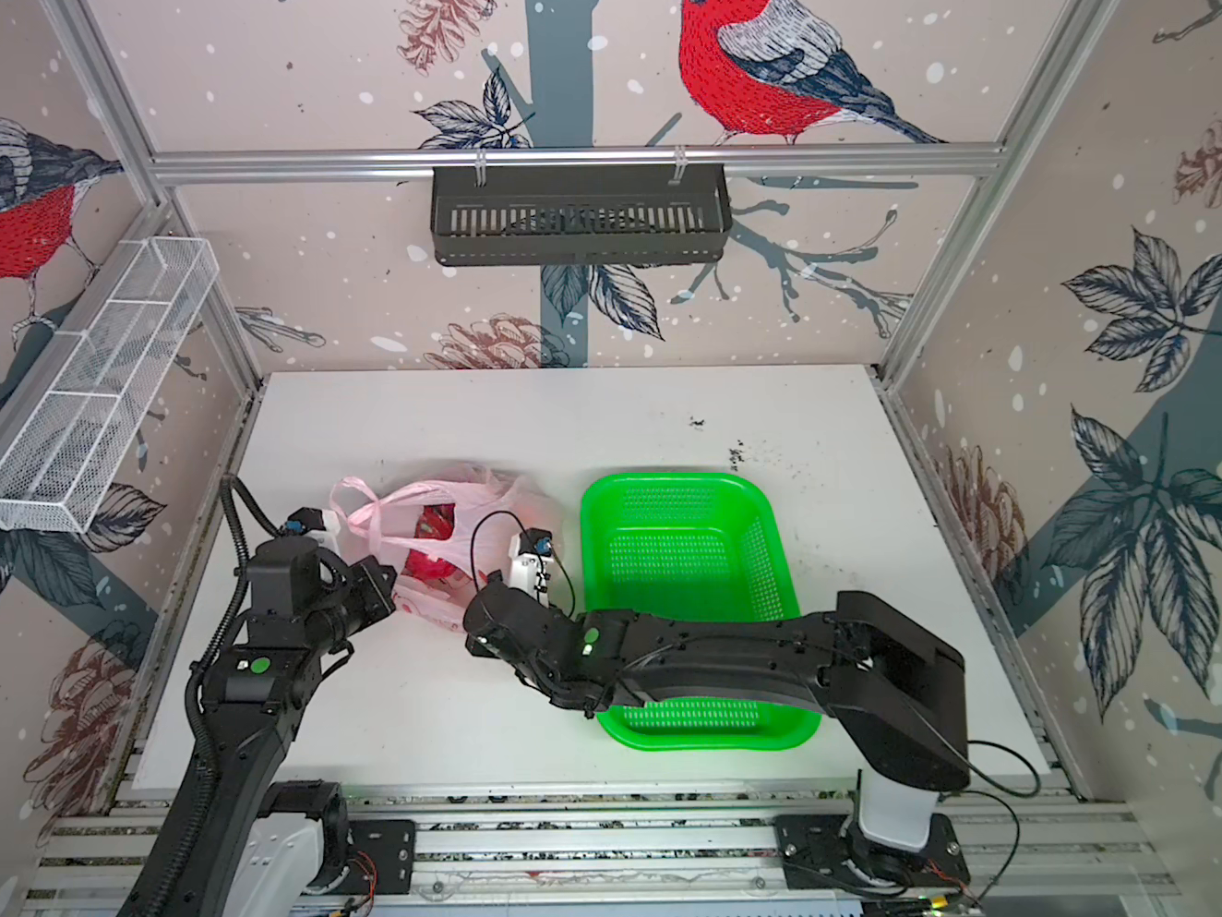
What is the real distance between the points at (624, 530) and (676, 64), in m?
0.66
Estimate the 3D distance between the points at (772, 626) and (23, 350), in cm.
83.6
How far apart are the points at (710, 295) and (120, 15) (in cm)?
93.6
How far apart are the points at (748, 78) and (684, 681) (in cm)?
79.2
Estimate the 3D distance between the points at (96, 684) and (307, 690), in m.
0.46
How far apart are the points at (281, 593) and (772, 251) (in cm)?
91.9
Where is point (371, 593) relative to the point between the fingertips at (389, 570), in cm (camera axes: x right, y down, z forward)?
0.4, 0.2, -10.8
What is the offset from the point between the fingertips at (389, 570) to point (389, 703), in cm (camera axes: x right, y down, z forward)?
-1.0, 18.0, 4.2
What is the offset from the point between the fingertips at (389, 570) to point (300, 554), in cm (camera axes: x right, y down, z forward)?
-3.8, -5.7, -20.4
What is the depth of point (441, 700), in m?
0.86
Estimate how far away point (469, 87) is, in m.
0.92
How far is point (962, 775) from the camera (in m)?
0.45
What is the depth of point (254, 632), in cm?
61.0
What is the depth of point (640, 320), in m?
1.23
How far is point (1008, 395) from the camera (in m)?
0.95
